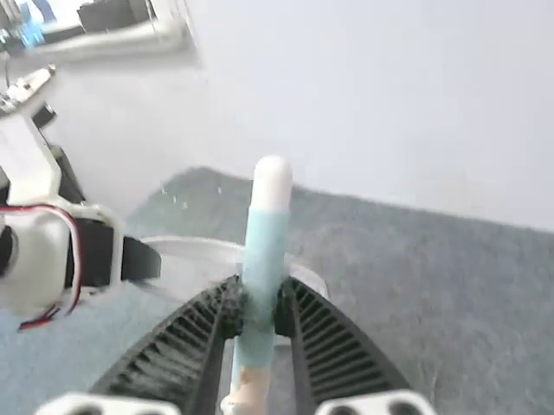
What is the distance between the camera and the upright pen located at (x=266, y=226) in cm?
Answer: 12.3 cm.
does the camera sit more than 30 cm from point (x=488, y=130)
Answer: Yes.
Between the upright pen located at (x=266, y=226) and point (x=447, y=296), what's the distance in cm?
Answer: 34.4 cm.
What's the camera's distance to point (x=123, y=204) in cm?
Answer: 112.5 cm.
